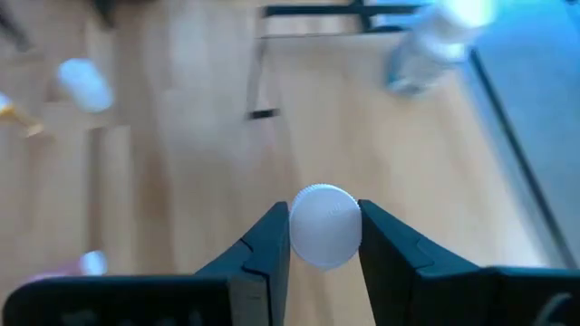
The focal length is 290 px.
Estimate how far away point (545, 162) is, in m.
1.438
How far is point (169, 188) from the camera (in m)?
0.346
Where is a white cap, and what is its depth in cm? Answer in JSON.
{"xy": [324, 212], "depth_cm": 9.7}
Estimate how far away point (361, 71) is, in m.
0.274
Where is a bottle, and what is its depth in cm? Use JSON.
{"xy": [431, 50], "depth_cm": 22.3}
